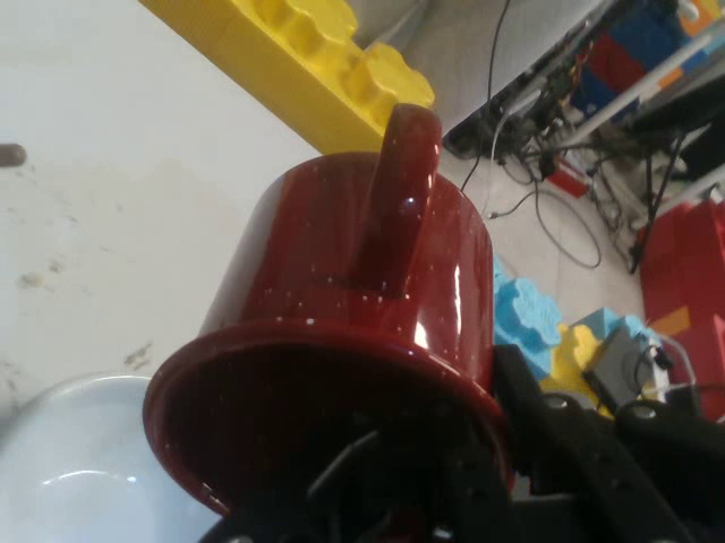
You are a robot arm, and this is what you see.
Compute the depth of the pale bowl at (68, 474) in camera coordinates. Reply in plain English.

Its depth is about 14.8 inches.

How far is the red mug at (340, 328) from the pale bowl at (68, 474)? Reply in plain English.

Straight line: 11.9 inches.

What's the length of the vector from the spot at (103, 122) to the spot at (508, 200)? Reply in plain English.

About 73.3 inches, straight-line.

